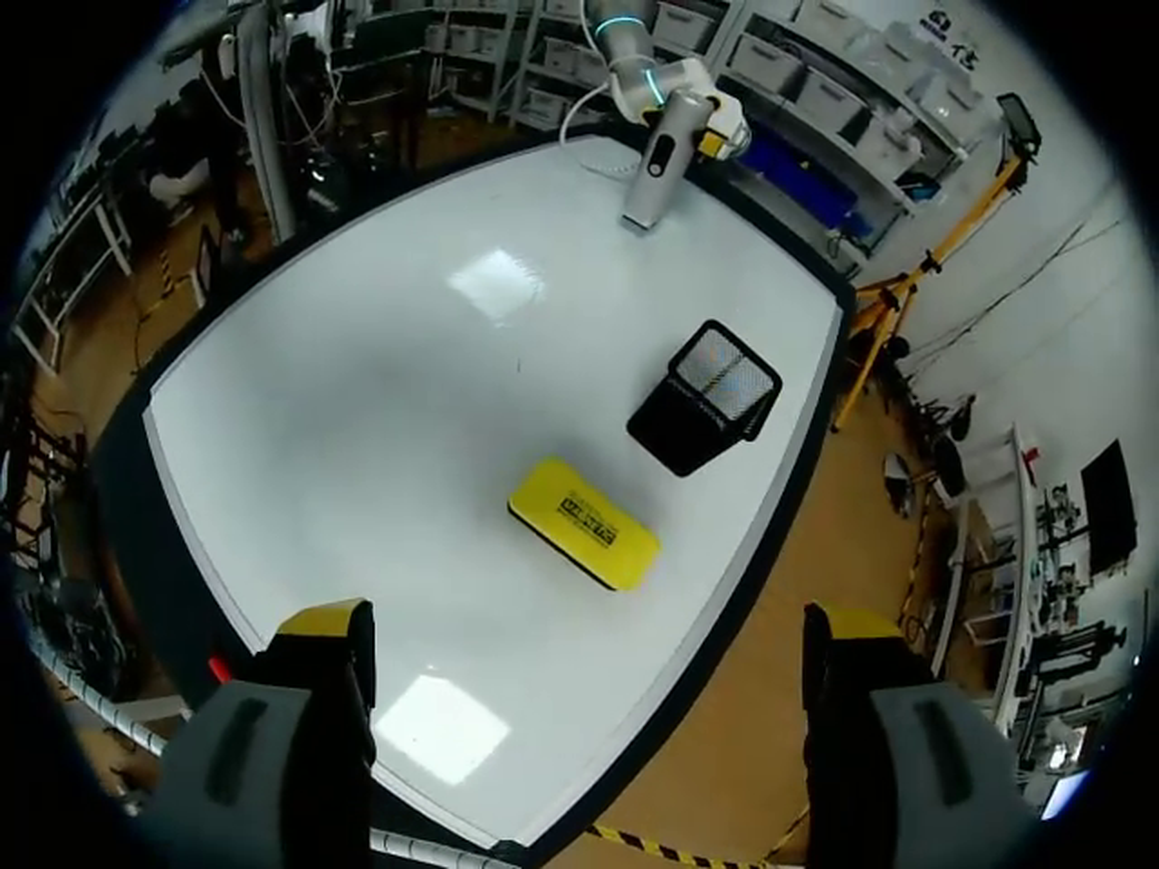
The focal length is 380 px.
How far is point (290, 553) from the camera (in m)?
0.219
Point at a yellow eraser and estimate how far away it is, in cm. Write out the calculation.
Position in the image: (553, 502)
Endpoints: (526, 478), (644, 573)
Size in pixels = √((644 − 526)² + (573 − 478)²) = 151 px
True size ≈ 10.9 cm
Distance = focal length × true size ÷ size in pixels = 380 × 10.9 ÷ 151 = 27.4 cm
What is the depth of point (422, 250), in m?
0.359
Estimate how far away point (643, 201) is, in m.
0.387
